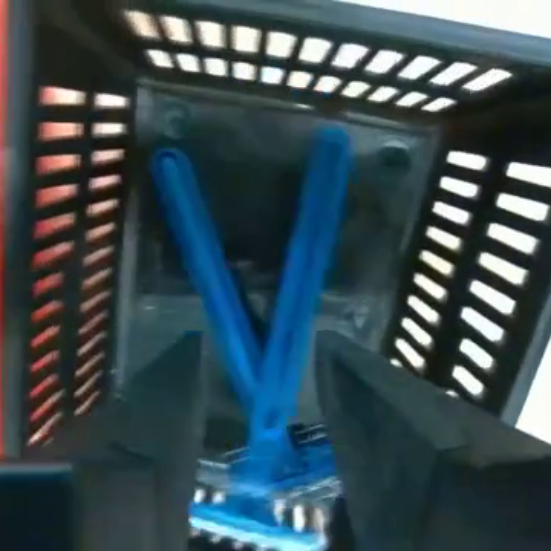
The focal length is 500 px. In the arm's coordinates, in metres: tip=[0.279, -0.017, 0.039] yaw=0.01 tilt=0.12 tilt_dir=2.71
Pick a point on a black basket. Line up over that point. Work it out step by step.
Black basket: pixel (531, 291)
Spot straight below the gripper: (272, 298)
Gap right in the picture ~ 0.052 m
Gap up in the picture ~ 0.017 m
Picture right, in the arm's axes = (cos(yaw), sin(yaw)) = (cos(0.01), sin(0.01)) = (1.000, 0.010)
Picture up, in the arm's axes = (-sin(yaw), cos(yaw)) = (-0.010, 1.000)
Move = gap right * picture right + gap up * picture up = 0.052 * (1.000, 0.010) + 0.017 * (-0.010, 1.000) = (0.052, 0.018) m
Goal = tip + move = (0.279, -0.017) + (0.052, 0.018) = (0.331, 0.001) m
Length of the move = sqrt(0.052**2 + 0.018**2) = 0.055 m
Already lined up (within 0.02 m)? 0.055 >= 0.02, so no
